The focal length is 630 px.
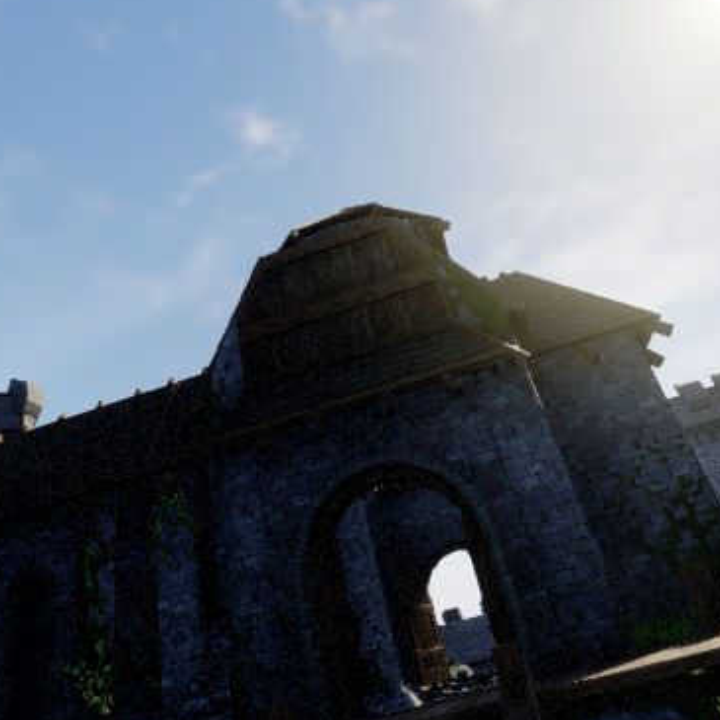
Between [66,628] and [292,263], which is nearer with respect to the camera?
[292,263]

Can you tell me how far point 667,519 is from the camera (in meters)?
13.1

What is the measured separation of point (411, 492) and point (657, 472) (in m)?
10.9

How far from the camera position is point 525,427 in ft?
37.3

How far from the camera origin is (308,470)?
12.2 meters

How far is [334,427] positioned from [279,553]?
2428mm

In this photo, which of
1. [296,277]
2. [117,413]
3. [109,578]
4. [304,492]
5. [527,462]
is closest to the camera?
[527,462]

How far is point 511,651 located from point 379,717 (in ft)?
12.4

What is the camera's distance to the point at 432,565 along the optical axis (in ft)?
72.7

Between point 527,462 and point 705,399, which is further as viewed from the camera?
point 705,399

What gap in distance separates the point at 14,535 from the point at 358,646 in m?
9.75

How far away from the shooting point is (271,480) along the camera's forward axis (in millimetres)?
12272

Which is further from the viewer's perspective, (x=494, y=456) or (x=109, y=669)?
(x=109, y=669)

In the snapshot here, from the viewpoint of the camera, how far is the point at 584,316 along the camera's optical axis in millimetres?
14856

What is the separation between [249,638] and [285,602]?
2.63 ft

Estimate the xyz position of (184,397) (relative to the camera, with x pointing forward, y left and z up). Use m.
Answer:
(18.17, 4.99, -0.99)

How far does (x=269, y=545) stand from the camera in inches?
466

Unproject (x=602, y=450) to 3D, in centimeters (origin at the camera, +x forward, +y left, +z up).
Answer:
(1384, -517, -186)

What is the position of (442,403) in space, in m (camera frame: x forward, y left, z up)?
(11.96, -1.55, -0.75)

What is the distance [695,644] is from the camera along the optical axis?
30.6ft

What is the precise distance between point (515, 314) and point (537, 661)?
19.3 ft

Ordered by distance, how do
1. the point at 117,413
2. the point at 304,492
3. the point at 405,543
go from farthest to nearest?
the point at 405,543 > the point at 117,413 > the point at 304,492

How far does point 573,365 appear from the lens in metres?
14.6
